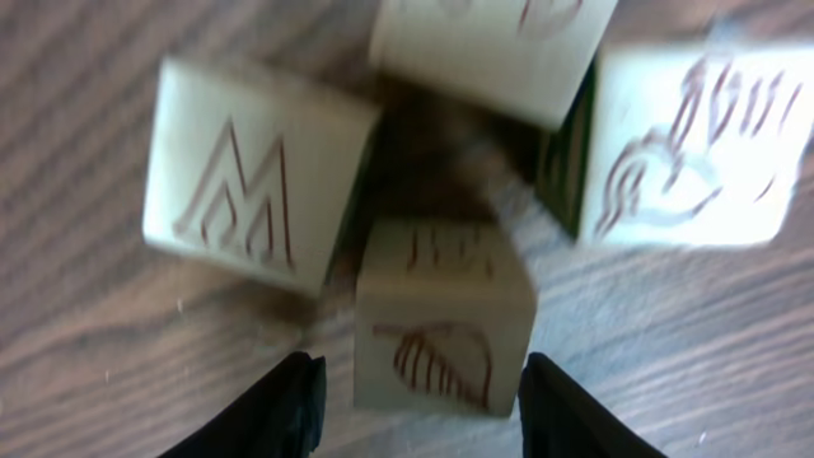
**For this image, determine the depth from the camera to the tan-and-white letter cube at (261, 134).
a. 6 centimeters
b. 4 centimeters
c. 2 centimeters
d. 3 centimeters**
a. 6 centimeters

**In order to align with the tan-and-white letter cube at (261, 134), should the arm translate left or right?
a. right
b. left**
b. left

